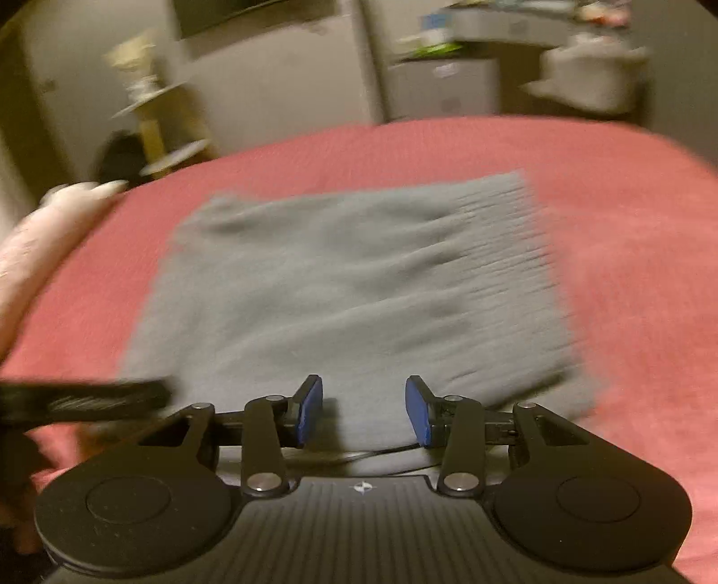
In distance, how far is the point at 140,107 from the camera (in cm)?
123.1

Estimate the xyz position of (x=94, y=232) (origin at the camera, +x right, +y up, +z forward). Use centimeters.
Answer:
(-56.8, 15.2, 51.7)

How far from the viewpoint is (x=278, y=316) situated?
21.6cm

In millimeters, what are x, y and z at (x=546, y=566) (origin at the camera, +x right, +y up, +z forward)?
(28, -41, 34)

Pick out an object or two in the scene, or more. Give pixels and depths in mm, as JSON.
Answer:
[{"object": "pants", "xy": [355, 288], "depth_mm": 216}, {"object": "bedspread", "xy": [628, 225], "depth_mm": 263}]

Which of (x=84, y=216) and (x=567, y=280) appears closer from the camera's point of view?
(x=567, y=280)

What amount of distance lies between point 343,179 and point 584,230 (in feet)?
0.93

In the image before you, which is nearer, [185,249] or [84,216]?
[185,249]

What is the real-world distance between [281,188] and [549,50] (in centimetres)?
123.7

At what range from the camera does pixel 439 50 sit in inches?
44.15

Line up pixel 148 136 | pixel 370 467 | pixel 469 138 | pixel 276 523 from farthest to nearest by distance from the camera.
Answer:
pixel 148 136 → pixel 469 138 → pixel 370 467 → pixel 276 523

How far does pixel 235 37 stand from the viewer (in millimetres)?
1285

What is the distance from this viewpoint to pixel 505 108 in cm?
121.5

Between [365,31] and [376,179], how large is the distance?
129.1cm

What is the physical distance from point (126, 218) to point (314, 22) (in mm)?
1522

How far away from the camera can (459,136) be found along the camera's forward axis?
44.4 cm

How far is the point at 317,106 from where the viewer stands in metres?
1.63

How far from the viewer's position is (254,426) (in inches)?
3.20
